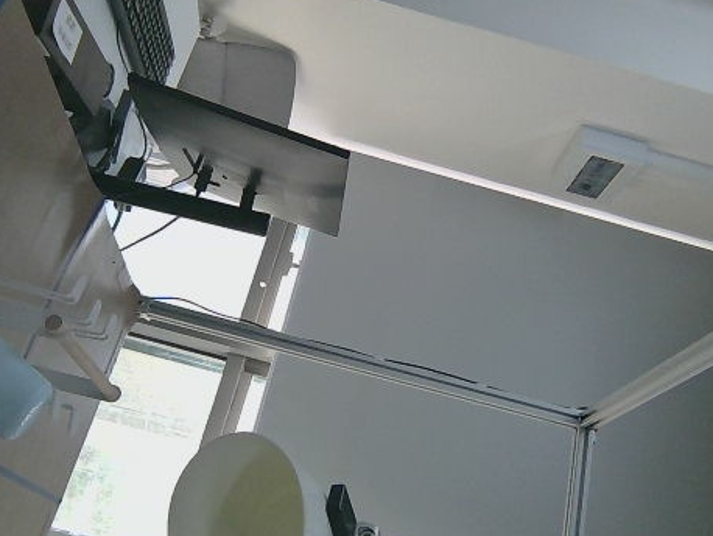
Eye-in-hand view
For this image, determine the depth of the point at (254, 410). 2.79 m
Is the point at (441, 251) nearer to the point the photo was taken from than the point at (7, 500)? no
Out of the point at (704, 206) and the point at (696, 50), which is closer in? the point at (696, 50)
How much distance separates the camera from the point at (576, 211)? 2.99 m
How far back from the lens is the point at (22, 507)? 1.06 m
